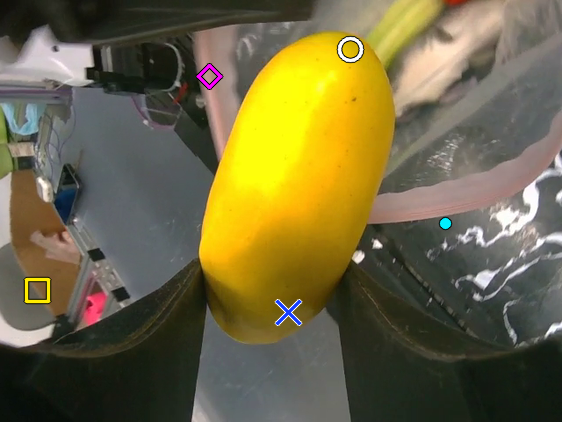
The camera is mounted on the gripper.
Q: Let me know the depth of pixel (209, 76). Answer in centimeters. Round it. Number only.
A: 15
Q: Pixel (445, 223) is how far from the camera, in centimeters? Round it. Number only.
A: 37
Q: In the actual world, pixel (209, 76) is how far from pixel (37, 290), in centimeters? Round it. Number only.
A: 136
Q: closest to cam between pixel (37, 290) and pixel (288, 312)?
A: pixel (288, 312)
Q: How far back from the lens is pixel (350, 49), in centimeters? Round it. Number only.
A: 9
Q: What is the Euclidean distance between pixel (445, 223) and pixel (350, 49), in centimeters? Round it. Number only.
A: 32
